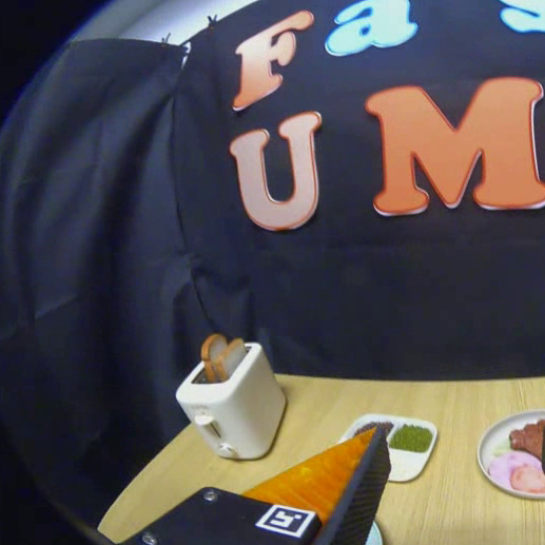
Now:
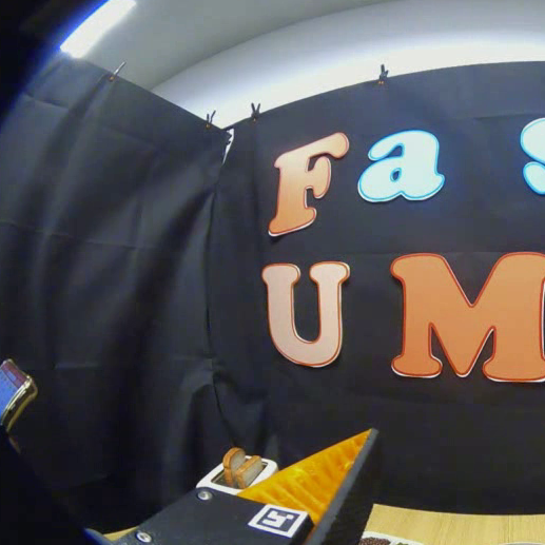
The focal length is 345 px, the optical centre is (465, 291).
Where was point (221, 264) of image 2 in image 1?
[187, 155]
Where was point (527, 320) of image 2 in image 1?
[517, 142]
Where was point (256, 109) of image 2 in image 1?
[213, 19]
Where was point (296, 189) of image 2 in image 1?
[260, 64]
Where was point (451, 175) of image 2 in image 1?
[425, 23]
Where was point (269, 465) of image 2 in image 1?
[252, 349]
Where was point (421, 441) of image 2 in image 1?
[415, 293]
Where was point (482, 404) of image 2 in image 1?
[476, 239]
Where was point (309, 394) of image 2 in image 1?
[291, 263]
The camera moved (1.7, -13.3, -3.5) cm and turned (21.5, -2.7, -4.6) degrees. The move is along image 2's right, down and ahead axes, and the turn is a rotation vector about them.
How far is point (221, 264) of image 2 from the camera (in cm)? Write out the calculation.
In image 1: (187, 155)
Lens distortion: too large to triangulate
Depth ~ 89.9 cm
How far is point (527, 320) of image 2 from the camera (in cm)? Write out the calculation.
In image 1: (517, 142)
Lens distortion: too large to triangulate
Depth ~ 72.5 cm
